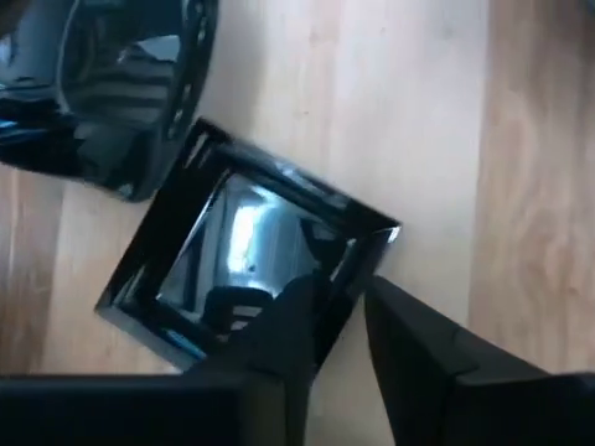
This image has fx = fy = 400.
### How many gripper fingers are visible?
Two fingers

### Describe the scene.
A dark gripper reaches in from the bottom of the view toward a shiny black square dish on a light wooden surface. Another glossy black object is partly visible at the upper left. The image is somewhat blurry, and bright light reflects off the dish.

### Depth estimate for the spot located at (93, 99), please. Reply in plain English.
Judging by eye, the spot located at (93, 99) is 11.2 centimeters from the camera.

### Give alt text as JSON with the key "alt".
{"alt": "A glossy black square dish on a wooden surface, with a dark gripper in the foreground"}

